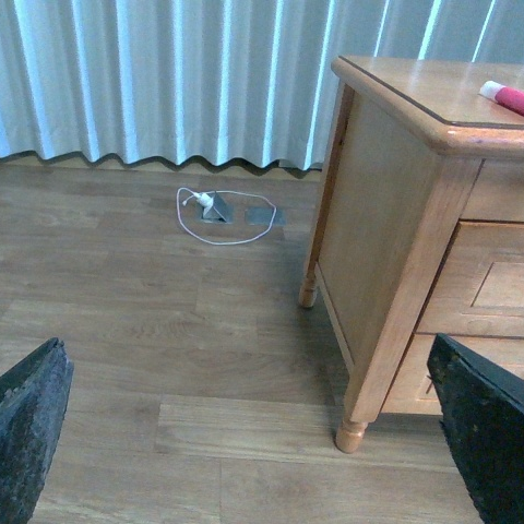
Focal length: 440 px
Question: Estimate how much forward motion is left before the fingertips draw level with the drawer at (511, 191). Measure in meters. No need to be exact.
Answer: Close to 0.31 m.

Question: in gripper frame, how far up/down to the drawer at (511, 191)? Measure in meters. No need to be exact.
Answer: You'd move 0.08 m down.

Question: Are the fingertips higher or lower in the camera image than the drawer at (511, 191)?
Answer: In the camera image, the fingertips appear lower than the drawer at (511, 191).

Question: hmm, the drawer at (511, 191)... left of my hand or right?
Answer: Right for the drawer at (511, 191).

